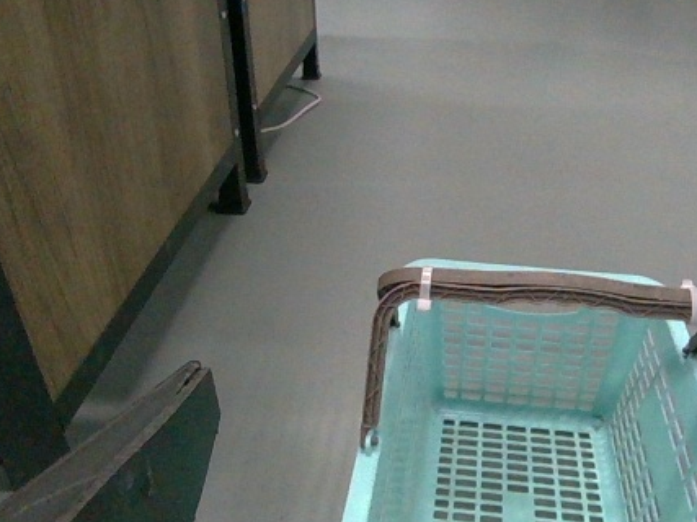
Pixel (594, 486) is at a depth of 0.67 m.
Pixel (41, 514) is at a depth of 0.07 m.
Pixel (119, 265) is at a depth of 0.77 m.
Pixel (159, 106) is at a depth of 0.86 m.
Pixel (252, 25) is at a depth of 1.24 m.
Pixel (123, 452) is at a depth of 0.08 m.
